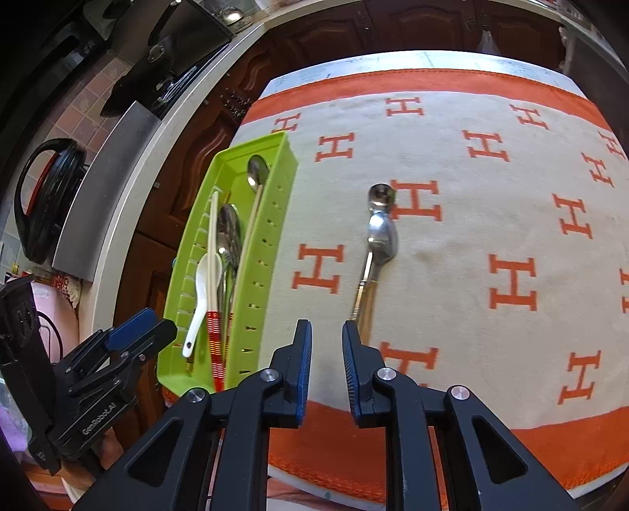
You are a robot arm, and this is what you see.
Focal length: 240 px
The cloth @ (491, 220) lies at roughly 0.17 m from the camera.
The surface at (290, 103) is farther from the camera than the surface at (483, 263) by 0.17 m.
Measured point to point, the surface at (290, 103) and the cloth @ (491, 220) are 0.35 m apart.
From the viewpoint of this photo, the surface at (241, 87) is 0.51 m away.
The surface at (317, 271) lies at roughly 0.22 m from the camera.
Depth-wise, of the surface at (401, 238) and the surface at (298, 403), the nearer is the surface at (298, 403).
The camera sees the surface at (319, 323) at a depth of 0.21 m.
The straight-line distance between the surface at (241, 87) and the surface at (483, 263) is 0.71 m.
